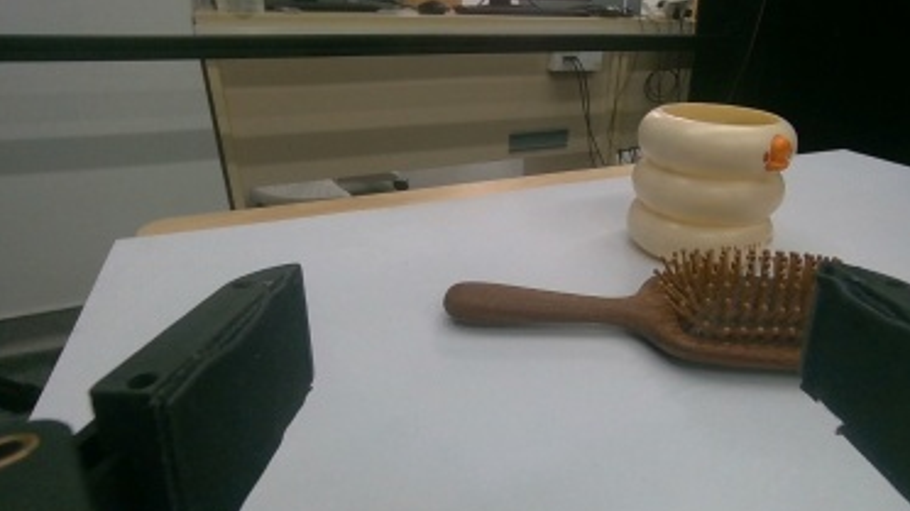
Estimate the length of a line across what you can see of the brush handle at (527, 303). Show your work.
Actual span ≈ 10.1 cm
Edges: (443, 302), (629, 305)
Span in the image = √((629 - 443)² + (305 - 302)²) = 186 px
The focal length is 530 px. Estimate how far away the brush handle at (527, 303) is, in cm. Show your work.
Distance = focal length · actual span / span in the image = 530 · 10.1 / 186 = 28.8 cm
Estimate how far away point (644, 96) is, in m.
1.766
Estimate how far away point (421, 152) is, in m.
1.546
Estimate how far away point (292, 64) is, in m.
1.297
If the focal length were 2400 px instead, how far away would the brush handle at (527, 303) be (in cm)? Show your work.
Distance = focal length · actual span / span in the image = 2400 · 10.1 / 186 = 130.3 cm
